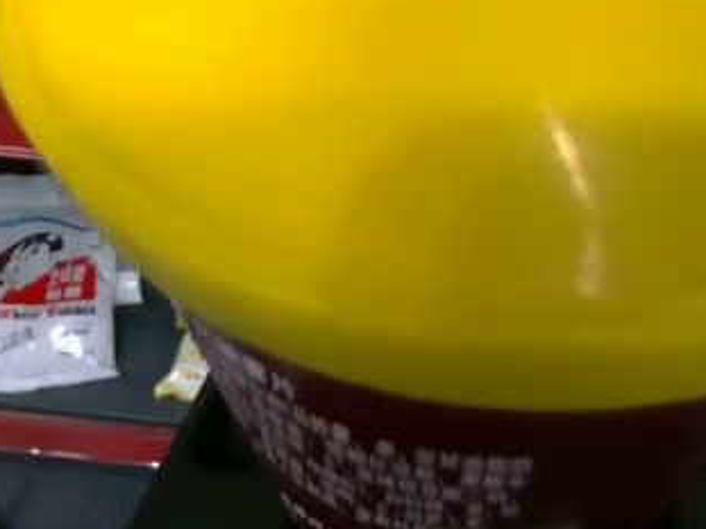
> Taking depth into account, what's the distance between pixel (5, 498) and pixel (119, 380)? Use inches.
19.0 inches
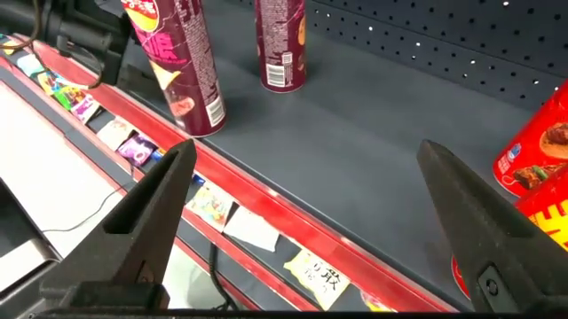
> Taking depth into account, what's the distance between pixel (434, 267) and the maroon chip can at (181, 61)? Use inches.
11.6 inches
